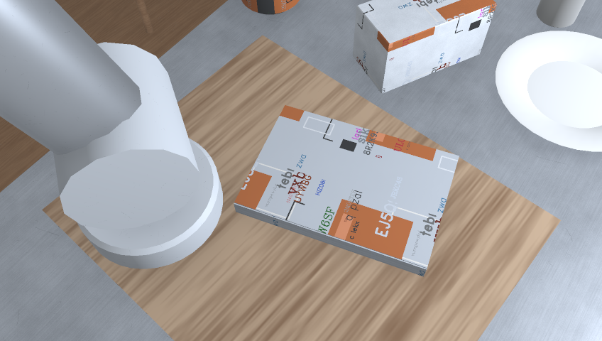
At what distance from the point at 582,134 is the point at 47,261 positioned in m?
0.503

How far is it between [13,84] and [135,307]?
223mm

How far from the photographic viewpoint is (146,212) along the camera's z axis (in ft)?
1.346

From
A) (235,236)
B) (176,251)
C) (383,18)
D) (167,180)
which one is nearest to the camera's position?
(167,180)

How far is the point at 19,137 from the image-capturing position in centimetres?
173.7

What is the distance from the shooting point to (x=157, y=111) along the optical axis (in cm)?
38.2

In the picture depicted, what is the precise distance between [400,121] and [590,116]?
0.615ft

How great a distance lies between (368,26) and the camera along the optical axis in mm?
535

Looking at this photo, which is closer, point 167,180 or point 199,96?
point 167,180

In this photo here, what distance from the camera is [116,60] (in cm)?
39.4

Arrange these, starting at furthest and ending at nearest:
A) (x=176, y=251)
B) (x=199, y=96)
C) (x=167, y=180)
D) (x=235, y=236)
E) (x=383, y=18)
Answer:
(x=199, y=96)
(x=383, y=18)
(x=235, y=236)
(x=176, y=251)
(x=167, y=180)

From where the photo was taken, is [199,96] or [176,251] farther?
[199,96]

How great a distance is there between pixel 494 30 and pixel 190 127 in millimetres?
354

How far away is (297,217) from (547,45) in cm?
33.8

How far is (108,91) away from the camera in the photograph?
344 mm

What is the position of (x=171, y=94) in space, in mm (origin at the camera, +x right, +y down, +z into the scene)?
(-99, -58, 420)

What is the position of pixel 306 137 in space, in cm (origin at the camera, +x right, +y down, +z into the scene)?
(0.5, -3.1, 52.0)

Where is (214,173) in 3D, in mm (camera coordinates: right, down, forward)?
(-76, 3, 479)

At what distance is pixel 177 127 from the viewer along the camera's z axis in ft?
1.277

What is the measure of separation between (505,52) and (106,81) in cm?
41.7

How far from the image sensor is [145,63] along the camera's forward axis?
1.343 feet

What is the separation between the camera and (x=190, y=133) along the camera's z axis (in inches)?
21.51

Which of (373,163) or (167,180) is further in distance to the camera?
(373,163)
